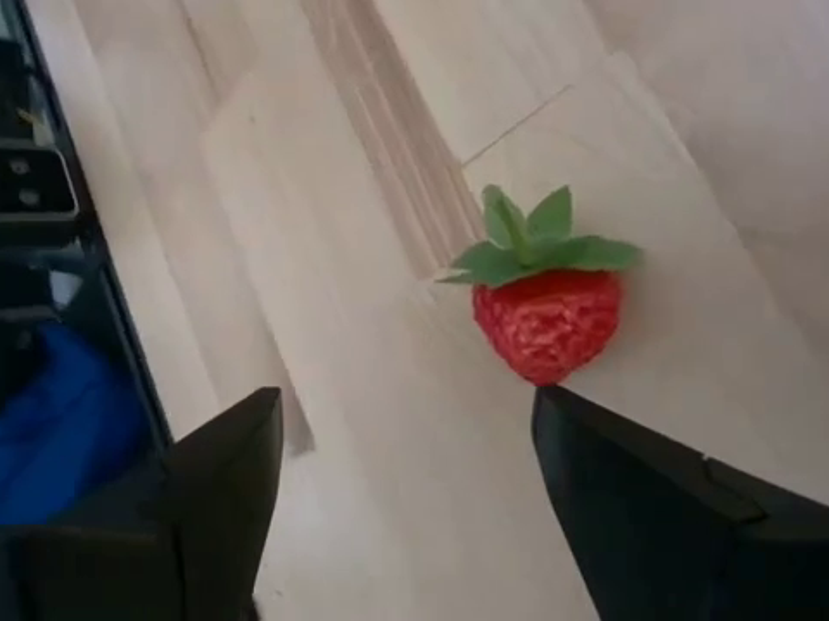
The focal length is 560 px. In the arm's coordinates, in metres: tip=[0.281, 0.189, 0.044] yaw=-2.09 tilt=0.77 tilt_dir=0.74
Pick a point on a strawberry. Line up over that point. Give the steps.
Strawberry: at (544, 314)
Going straight down, the gripper lands at: (519, 365)
Gap right in the picture ≈ 0.018 m
Gap up in the picture ≈ 0.017 m
Picture right, in the arm's axes = (cos(yaw), sin(yaw)) = (cos(-2.09), sin(-2.09)) = (-0.496, -0.868)
Picture up, in the arm's axes = (-sin(yaw), cos(yaw)) = (0.868, -0.496)
Move = gap right × picture right + gap up × picture up = 0.018 × (-0.496, -0.868) + 0.017 × (0.868, -0.496) = (0.006, -0.024) m
New position = tip + move = (0.281, 0.189) + (0.006, -0.024) = (0.287, 0.165) m
Distance to move = √(0.006² + (-0.024)²) = 0.025 m
Lined up before moving (within 0.02 m)? 0.025 ≥ 0.02, so no
